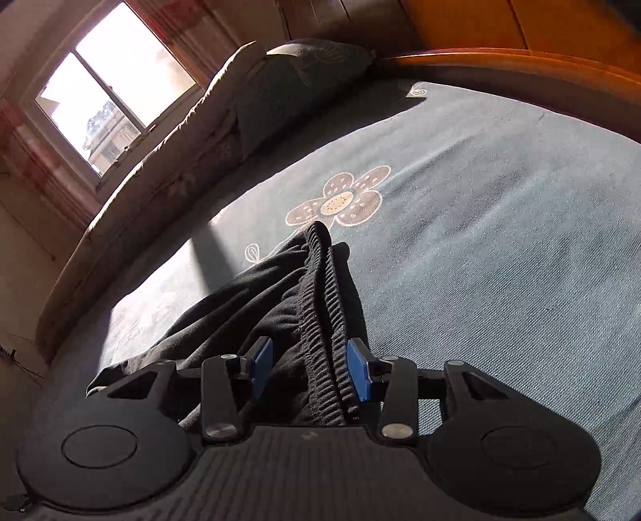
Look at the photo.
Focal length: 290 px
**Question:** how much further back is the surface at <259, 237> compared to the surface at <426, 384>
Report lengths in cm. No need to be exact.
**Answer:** 32

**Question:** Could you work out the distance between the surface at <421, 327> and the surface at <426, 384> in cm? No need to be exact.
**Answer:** 10

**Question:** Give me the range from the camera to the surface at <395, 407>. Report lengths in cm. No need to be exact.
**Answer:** 7

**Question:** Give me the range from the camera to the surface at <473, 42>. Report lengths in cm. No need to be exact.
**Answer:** 25

